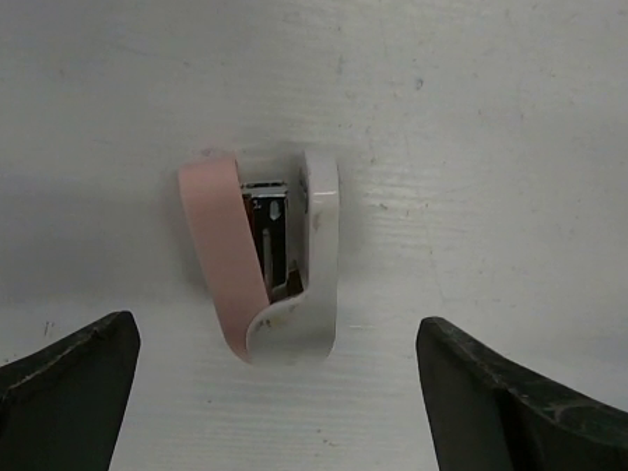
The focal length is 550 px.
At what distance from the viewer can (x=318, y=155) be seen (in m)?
0.15

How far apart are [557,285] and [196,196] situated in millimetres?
134

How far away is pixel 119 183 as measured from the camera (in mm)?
160

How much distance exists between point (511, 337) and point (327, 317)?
85mm

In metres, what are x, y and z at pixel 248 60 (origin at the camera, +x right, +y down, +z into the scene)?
(-0.018, -0.048, 0.153)

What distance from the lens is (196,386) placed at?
191mm

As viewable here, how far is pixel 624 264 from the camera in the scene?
20.0cm

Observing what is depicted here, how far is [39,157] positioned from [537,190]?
0.15 metres

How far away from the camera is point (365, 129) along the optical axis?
0.17 meters

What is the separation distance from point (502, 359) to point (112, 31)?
125 mm

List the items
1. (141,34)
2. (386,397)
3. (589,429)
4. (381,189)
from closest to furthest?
(589,429) < (141,34) < (381,189) < (386,397)

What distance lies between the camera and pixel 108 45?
146mm

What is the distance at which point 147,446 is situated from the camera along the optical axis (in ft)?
0.65

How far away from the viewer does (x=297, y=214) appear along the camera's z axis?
0.15 metres

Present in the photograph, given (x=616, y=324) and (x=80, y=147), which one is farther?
(x=616, y=324)

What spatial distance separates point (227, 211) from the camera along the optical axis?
0.14 metres

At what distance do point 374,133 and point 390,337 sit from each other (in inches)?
2.90

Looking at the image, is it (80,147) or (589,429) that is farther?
(80,147)

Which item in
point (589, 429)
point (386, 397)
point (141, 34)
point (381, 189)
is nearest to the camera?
point (589, 429)

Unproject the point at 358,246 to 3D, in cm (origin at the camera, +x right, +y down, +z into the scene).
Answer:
(1.4, 0.4, 18.0)

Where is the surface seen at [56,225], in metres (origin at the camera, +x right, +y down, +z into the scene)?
(-0.077, -0.003, 0.161)

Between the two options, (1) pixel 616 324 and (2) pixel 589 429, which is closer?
(2) pixel 589 429

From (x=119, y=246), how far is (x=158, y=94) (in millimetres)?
48
